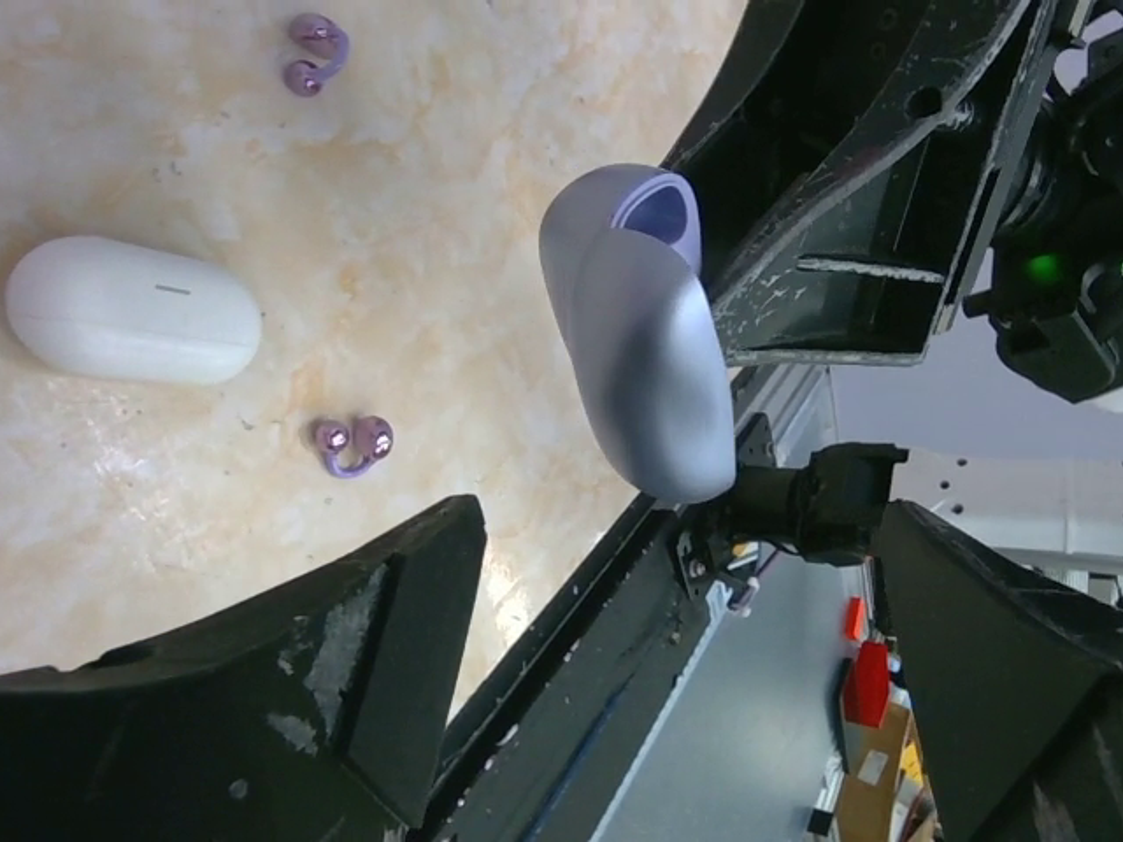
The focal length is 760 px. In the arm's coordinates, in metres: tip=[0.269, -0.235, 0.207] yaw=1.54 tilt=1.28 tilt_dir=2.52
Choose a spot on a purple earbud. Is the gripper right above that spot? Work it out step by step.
Purple earbud: at (371, 437)
Spot straight below the gripper: (146, 494)
Offset right in the picture ~ 0.078 m
Offset up in the picture ~ 0.020 m
Picture right, in the arm's axes = (cos(yaw), sin(yaw)) = (cos(1.54), sin(1.54)) = (0.031, 1.000)
Picture up, in the arm's axes = (-sin(yaw), cos(yaw)) = (-1.000, 0.031)
Move = offset right * picture right + offset up * picture up = 0.078 * (0.031, 1.000) + 0.020 * (-1.000, 0.031) = (-0.018, 0.079) m
Target = tip + move = (0.269, -0.235) + (-0.018, 0.079) = (0.251, -0.156) m
Length of the move = sqrt((-0.018)**2 + 0.079**2) = 0.081 m
Lined up (within 0.02 m)? 0.081 >= 0.02, so no
